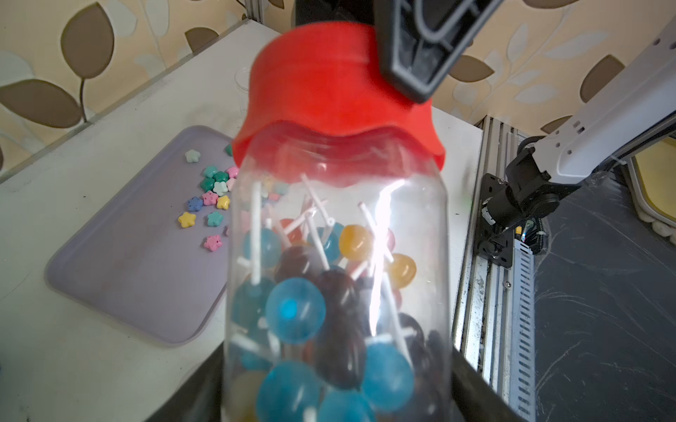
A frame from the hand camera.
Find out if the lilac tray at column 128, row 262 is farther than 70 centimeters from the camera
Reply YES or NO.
NO

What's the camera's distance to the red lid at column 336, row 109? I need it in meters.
0.066 meters

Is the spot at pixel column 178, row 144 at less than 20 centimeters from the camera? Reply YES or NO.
NO

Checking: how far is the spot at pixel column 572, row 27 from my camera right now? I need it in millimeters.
467 millimeters

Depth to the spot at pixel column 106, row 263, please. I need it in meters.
0.323 meters

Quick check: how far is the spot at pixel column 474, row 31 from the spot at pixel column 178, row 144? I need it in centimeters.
49.4 centimeters

